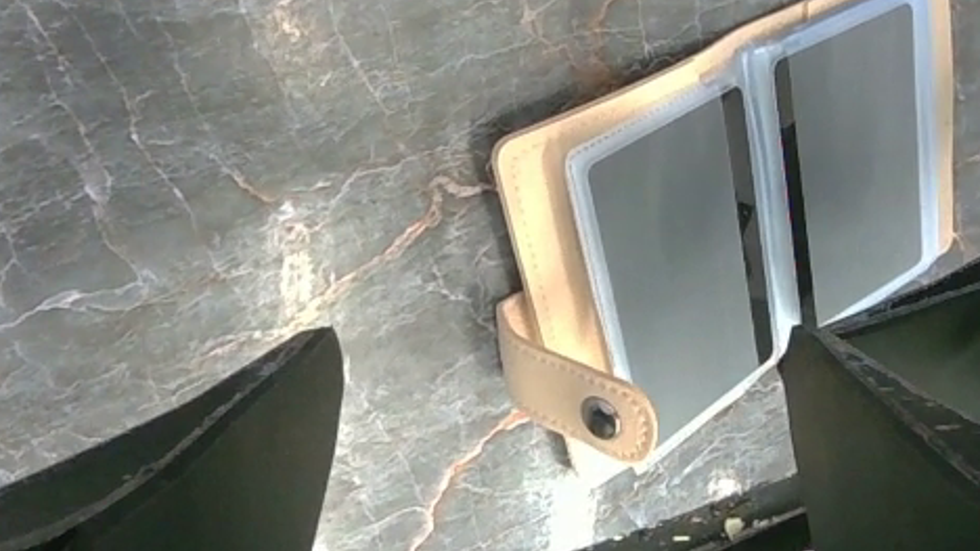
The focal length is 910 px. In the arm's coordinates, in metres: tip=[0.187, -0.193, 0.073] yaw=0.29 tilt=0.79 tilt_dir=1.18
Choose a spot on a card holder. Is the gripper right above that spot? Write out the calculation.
Card holder: pixel (727, 200)
Going straight down, the gripper lands at: (403, 251)
Error right in the image ~ 0.085 m
Error up in the image ~ 0.003 m
Image right, in the arm's axes = (cos(yaw), sin(yaw)) = (cos(0.29), sin(0.29)) = (0.958, 0.286)
Image up, in the arm's axes = (-sin(yaw), cos(yaw)) = (-0.286, 0.958)
Move = error right * image right + error up * image up = 0.085 * (0.958, 0.286) + 0.003 * (-0.286, 0.958) = (0.081, 0.027) m
New position = tip + move = (0.187, -0.193) + (0.081, 0.027) = (0.268, -0.166) m
Length of the move = sqrt(0.081**2 + 0.027**2) = 0.085 m
Lined up (within 0.02 m)? 0.085 >= 0.02, so no
